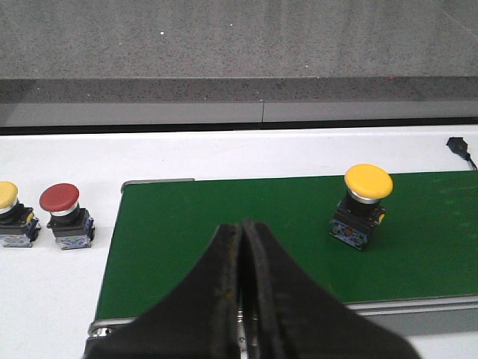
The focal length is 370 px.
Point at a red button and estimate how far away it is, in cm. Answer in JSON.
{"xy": [60, 197], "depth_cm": 38.0}
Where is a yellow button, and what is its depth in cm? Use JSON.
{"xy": [366, 179], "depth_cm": 31.7}
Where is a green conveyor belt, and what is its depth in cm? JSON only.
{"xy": [420, 254], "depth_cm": 34.0}
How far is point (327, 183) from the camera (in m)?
0.407
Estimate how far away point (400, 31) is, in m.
0.654
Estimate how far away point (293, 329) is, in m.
0.062
